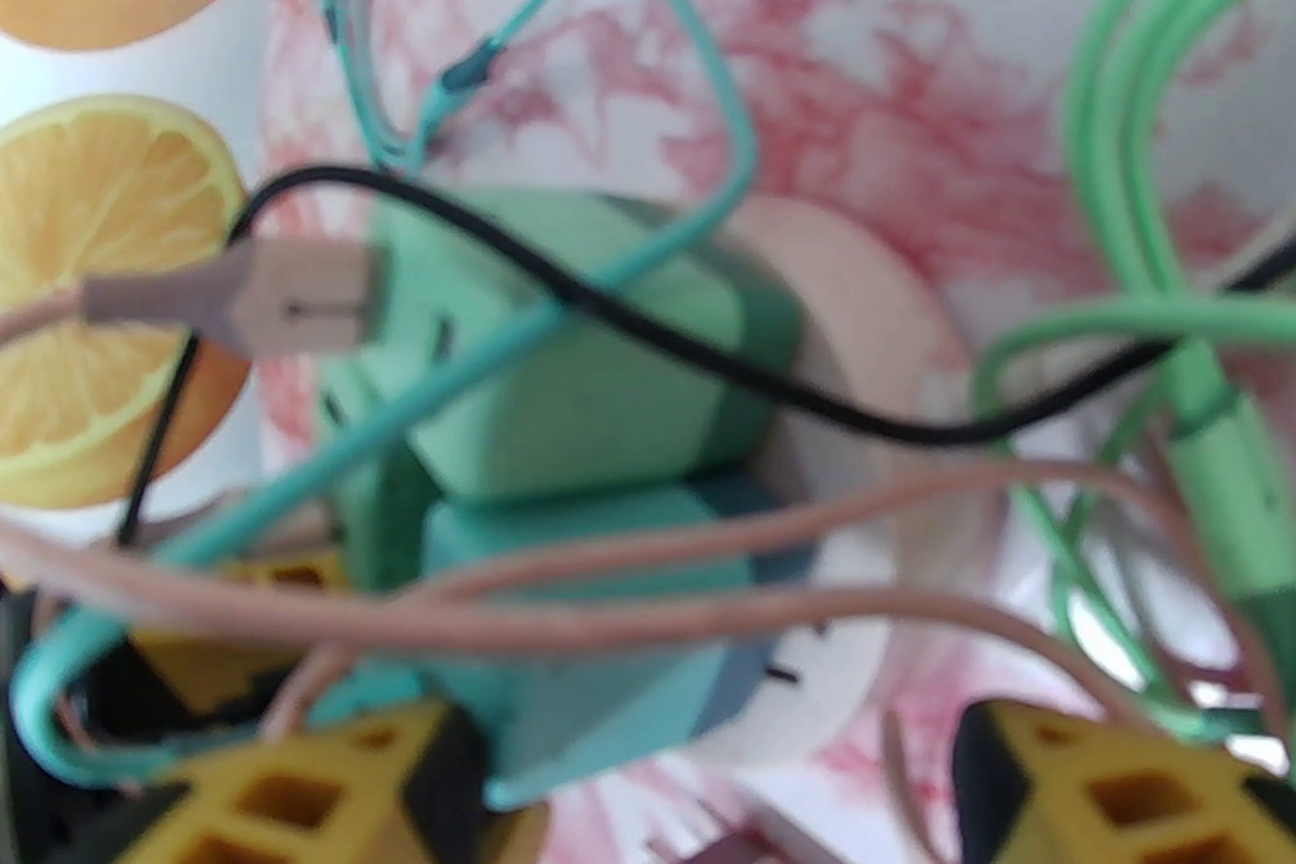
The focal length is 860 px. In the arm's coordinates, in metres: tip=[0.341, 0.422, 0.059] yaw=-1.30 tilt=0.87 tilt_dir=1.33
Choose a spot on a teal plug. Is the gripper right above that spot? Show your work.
Teal plug: pixel (593, 410)
Where the gripper would land: (860, 693)
Offset right in the image ≈ -0.017 m
Offset up in the image ≈ 0.041 m
Image right, in the arm's axes = (cos(yaw), sin(yaw)) = (cos(-1.30), sin(-1.30)) = (0.267, -0.964)
Image up, in the arm's axes = (-sin(yaw), cos(yaw)) = (0.964, 0.267)
Move = offset right · image right + offset up · image up = -0.017 · (0.267, -0.964) + 0.041 · (0.964, 0.267) = (0.035, 0.027) m
New position = tip + move = (0.341, 0.422) + (0.035, 0.027) = (0.376, 0.449) m
Length of the move = √(0.035² + 0.027²) = 0.044 m
Lined up (within 0.02 m)? 0.044 ≥ 0.02, so no
